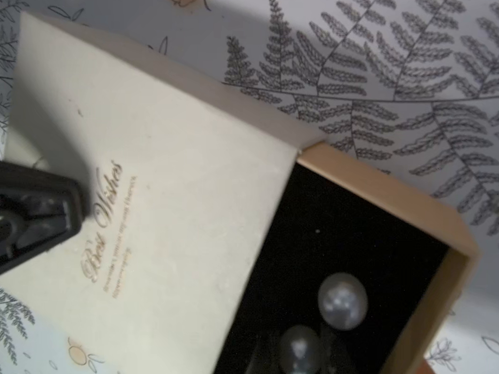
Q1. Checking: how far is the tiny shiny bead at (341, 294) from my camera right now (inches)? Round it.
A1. 3 inches.

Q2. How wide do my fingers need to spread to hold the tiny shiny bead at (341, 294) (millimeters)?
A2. 13 millimeters.

